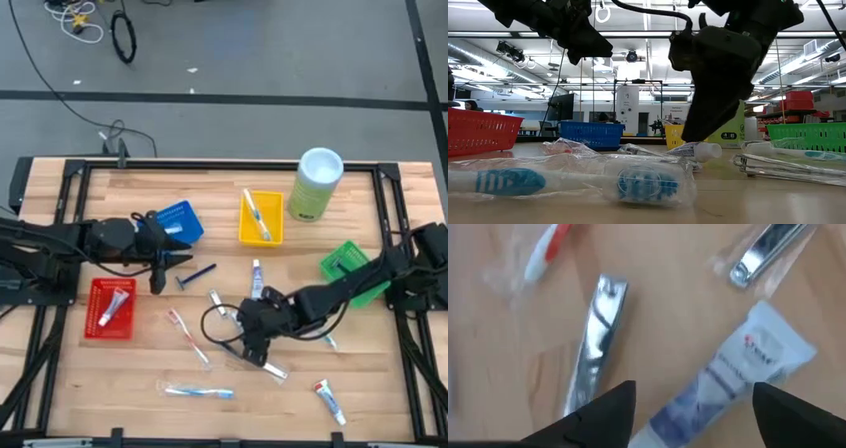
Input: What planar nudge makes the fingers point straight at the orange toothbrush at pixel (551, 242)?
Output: Slide 8.3 centimetres to the left and 6.0 centimetres up.
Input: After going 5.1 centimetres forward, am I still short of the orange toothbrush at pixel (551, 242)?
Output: Yes
